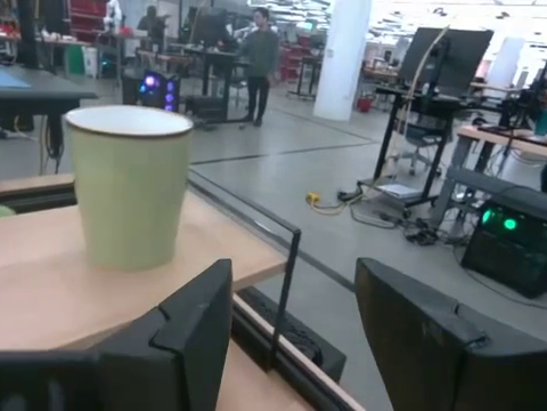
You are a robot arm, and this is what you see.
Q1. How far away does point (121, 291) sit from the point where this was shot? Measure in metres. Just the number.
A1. 0.276

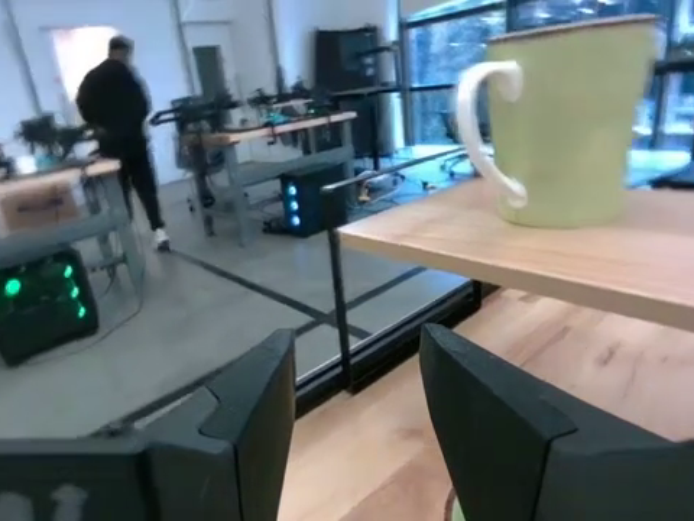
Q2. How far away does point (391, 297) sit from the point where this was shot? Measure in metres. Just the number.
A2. 2.485

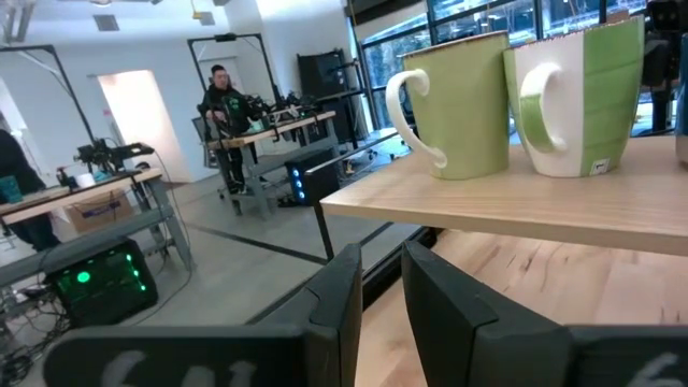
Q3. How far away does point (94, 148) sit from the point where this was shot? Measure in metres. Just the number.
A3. 2.652

